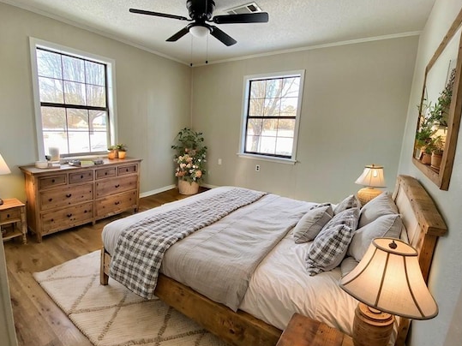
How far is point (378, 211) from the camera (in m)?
1.668
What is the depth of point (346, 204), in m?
1.908
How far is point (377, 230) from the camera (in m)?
1.340
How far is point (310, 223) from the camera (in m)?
1.739
